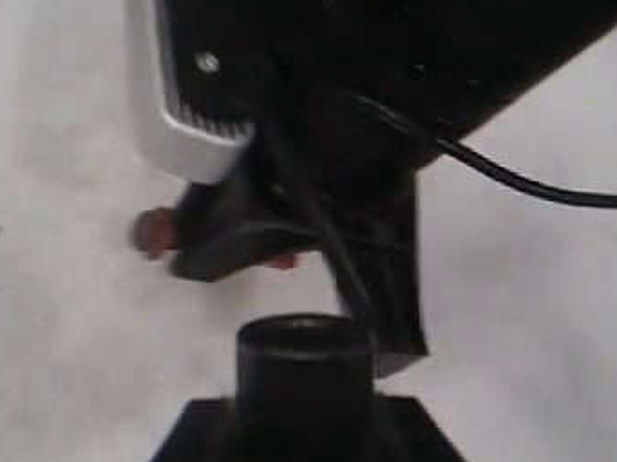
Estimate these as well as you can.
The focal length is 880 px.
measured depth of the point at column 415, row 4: 22.2 centimetres
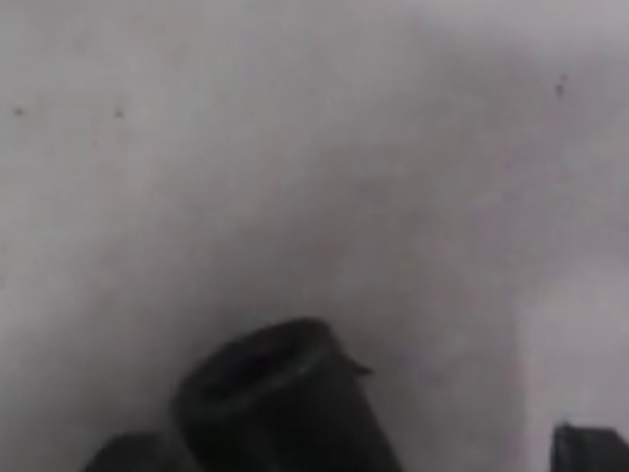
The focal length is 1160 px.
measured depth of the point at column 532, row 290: 13.7 centimetres
